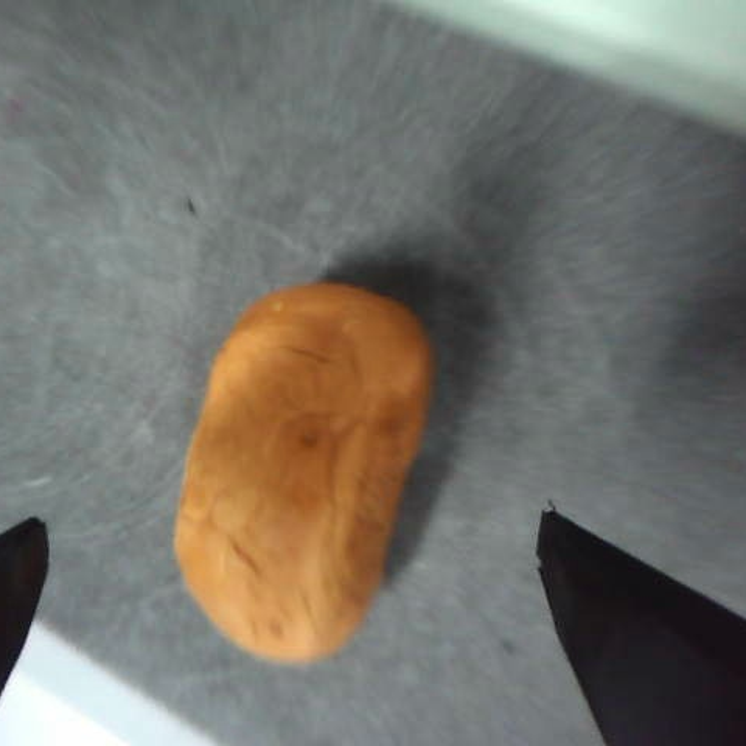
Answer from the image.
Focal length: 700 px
**Question:** What would the potato @ (303, 468) measure tip to tip in cm?
**Answer:** 8.7

**Question:** How far off is the potato @ (303, 468) from whoever took this picture in cm?
**Answer:** 14.5

**Question:** Is the breadth of the potato @ (303, 468) smaller than 9 cm? (Y/N)
**Answer:** Y.

